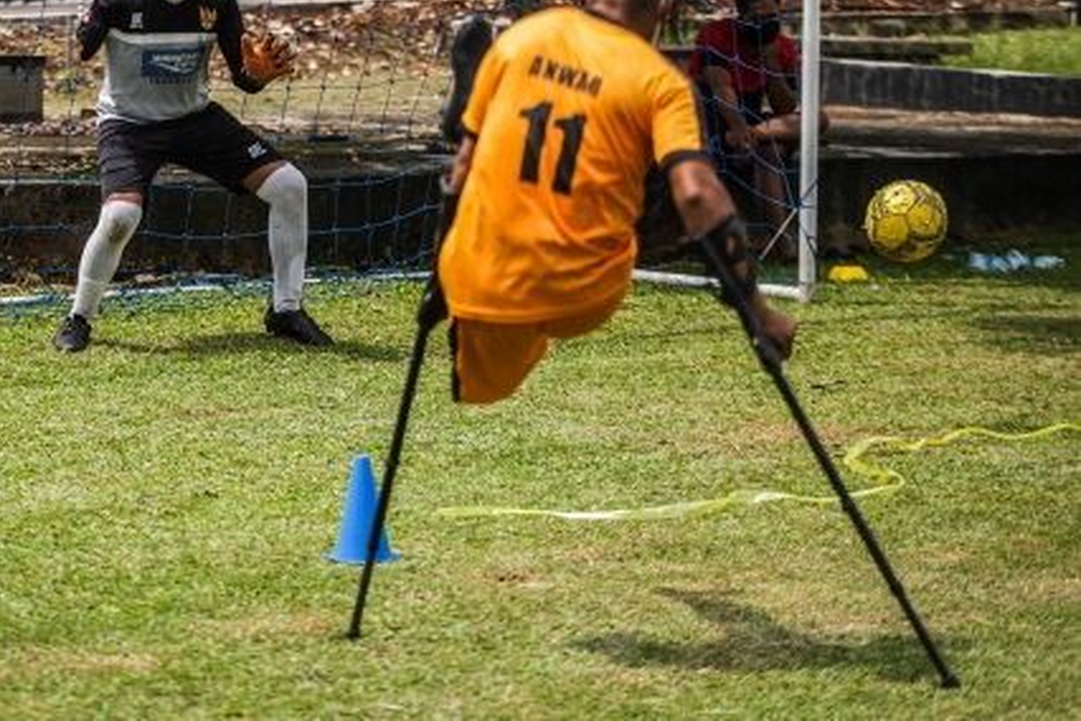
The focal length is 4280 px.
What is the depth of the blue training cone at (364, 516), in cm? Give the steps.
Edge pixels: (355, 455), (387, 562)
Actual size: about 30.2 cm
Size in the image = sqrt((387 - 355)^2 + (562 - 455)^2) = 112 px
Depth = focal length * actual size / size in the image = 4280 * 30.2 / 112 = 1154.1 cm
